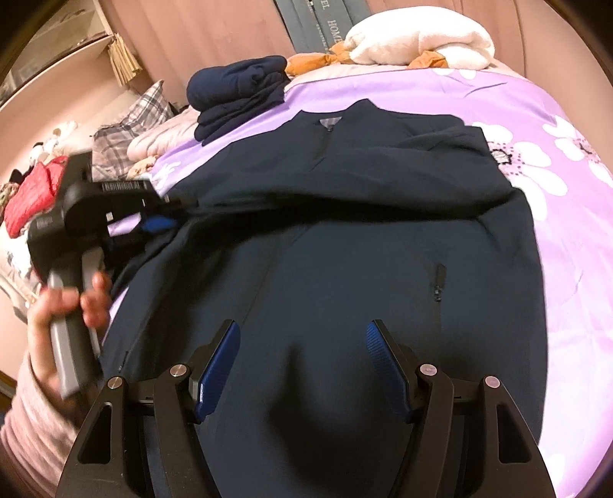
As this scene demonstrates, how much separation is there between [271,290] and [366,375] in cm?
11.8

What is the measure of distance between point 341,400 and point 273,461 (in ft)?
0.232

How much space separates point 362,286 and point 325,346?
0.057 metres

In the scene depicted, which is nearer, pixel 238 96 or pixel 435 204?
pixel 435 204

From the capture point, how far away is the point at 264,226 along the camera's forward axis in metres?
0.281

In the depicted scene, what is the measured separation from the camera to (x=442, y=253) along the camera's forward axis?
0.181 meters

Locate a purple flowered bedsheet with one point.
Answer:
(556, 199)

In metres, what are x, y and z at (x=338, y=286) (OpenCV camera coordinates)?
(0.027, 0.021, 0.198)

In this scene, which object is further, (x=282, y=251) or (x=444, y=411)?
(x=282, y=251)

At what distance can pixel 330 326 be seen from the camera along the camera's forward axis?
0.178 m

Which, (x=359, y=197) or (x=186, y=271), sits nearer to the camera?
(x=359, y=197)

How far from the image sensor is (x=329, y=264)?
21.7cm

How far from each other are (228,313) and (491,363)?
0.233 metres

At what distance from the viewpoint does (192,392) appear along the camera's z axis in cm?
6.4

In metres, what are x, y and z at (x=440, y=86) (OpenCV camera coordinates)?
(0.332, -0.436, 0.391)

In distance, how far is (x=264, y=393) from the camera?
159 mm

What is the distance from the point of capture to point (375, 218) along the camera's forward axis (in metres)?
0.230

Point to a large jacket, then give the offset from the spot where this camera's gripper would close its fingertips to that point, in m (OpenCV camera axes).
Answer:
(345, 237), offset (0.037, -0.061, 0.100)

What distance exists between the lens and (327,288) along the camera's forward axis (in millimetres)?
201
